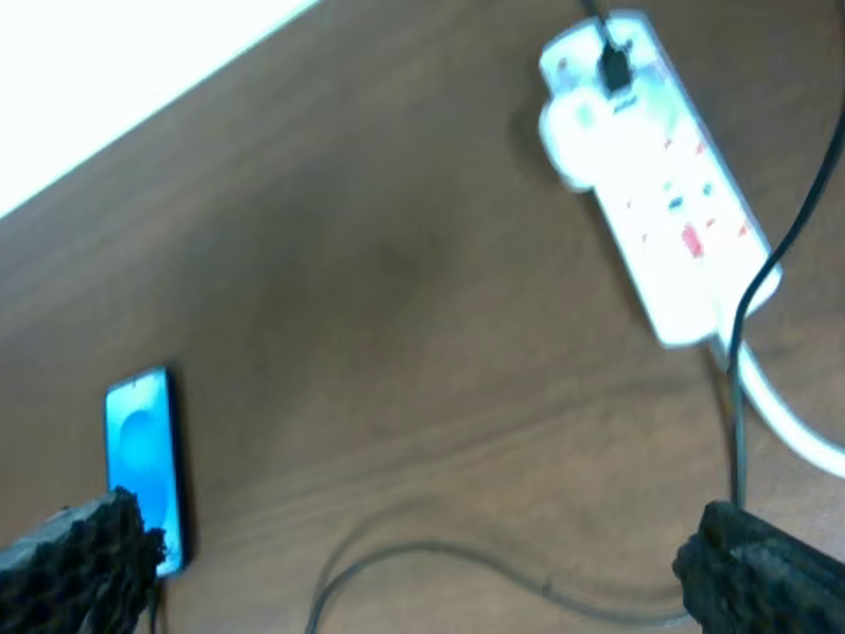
Question: How far forward must the end effector still travel before its fingertips draw level with the phone?
Answer: Estimated 31.2 cm.

Question: How far does the phone sit to either side of the jaws?
Answer: Roughly 23.6 cm left for the phone.

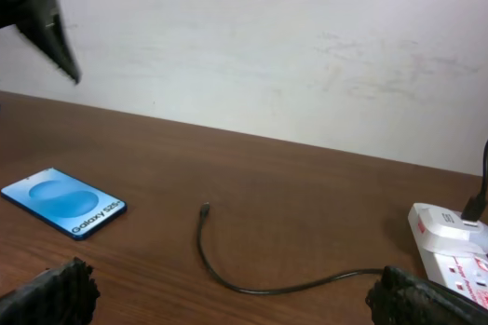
Question: How far forward must the end effector still travel before its fingertips draw level with the phone?
Answer: Estimated 26.2 cm.

Question: How far does the phone sit to either side of the jaws?
Answer: Roughly 22.7 cm left for the phone.

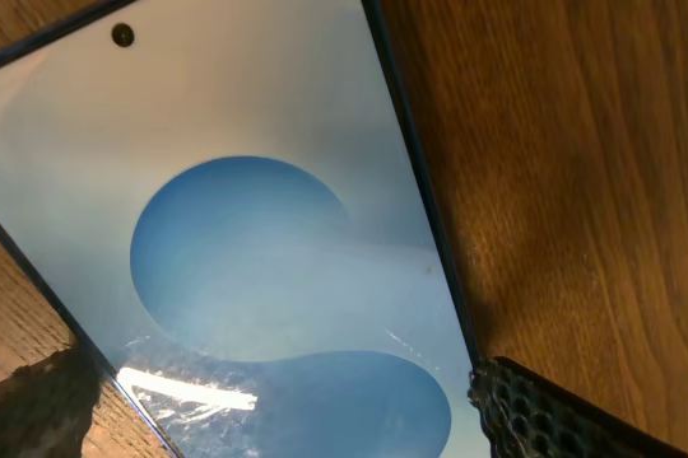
Question: How far forward must the end effector still travel before its fingertips draw level with the phone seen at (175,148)?
Answer: Estimated 0.6 cm.

Question: How far does the phone sit to either side of the jaws?
Answer: Roughly 2.1 cm left for the phone.

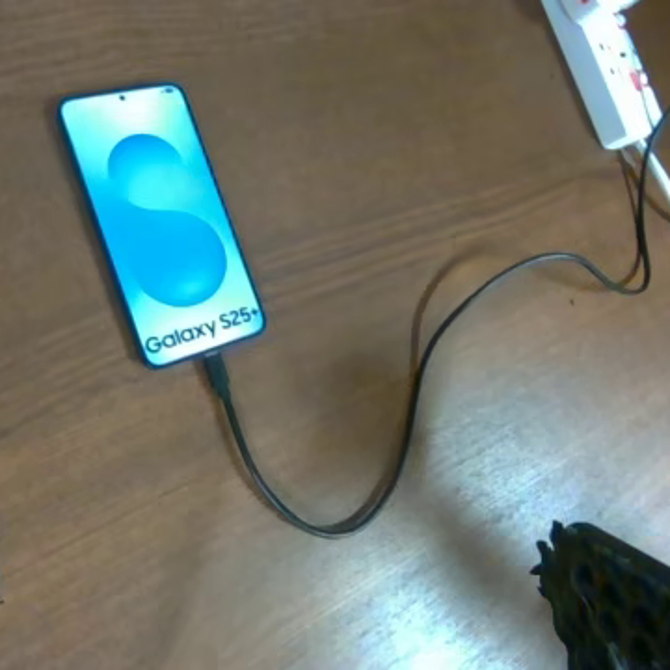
Question: How far forward must the end effector still travel before its fingertips draw level with the phone seen at (175,259)?
Answer: Estimated 25.6 cm.

Question: How far does the phone seen at (175,259) sit to either side of the jaws?
Answer: Roughly 5.8 cm left for the phone seen at (175,259).

